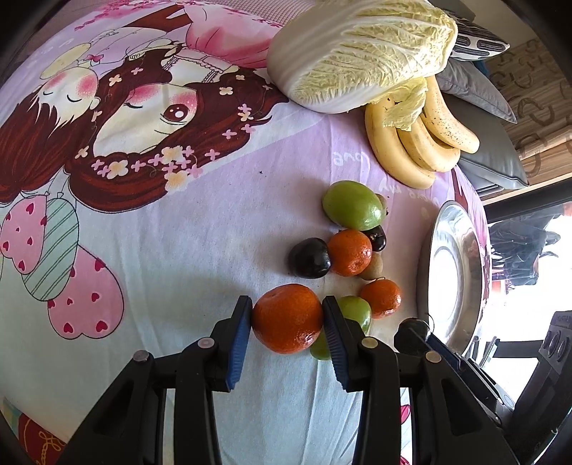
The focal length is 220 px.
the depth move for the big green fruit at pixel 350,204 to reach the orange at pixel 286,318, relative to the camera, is closer
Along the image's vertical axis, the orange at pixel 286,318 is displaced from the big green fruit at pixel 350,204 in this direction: down.
